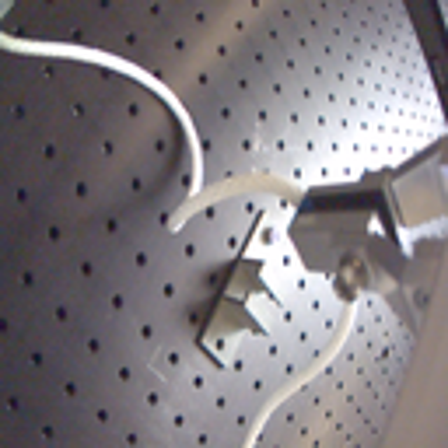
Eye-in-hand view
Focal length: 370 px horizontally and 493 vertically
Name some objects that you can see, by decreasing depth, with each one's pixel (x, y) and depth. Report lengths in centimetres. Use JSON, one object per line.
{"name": "metal bracket", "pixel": [246, 302], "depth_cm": 23.4}
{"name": "white cable", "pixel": [50, 50], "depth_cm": 18.0}

